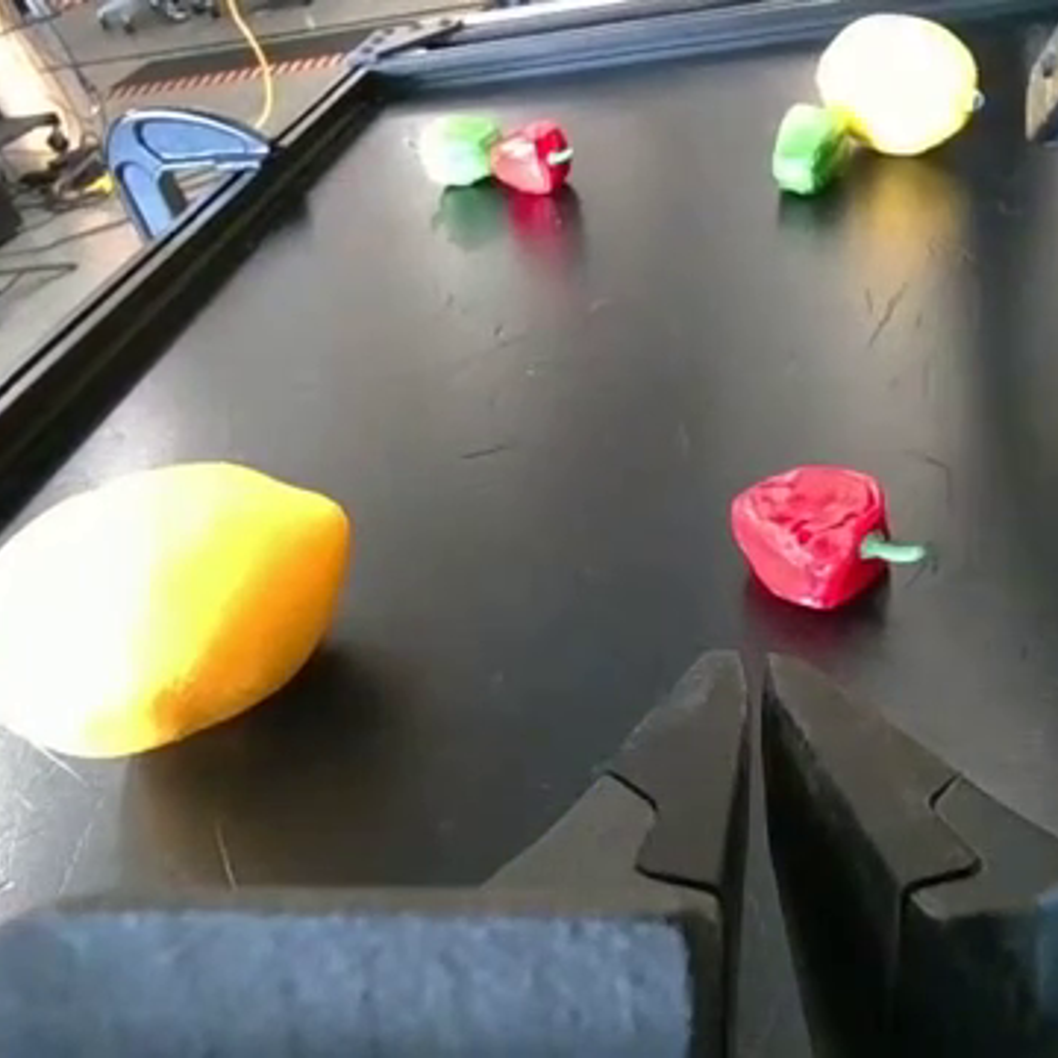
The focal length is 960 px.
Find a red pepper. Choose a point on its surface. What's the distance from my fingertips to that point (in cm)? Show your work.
Where the fingertips would meet: at (761, 704), depth ≈ 11.0 cm
Red pepper: at (812, 542), depth ≈ 20.7 cm
Forward = object depth − fingertip depth = 20.7 − 11.0 = 9.7 cm
Right of the fingertips ≈ 2.0 cm
Down from the fingertips ≈ -1.8 cm
Distance = √(forward² + right² + down²) = √(9.7² + 2.0² + (-1.8)²) = 10.1 cm
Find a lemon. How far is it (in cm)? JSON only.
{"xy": [154, 601], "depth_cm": 19.0}
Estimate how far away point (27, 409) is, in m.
0.333
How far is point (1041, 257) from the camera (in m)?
0.316
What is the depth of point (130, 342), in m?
0.377
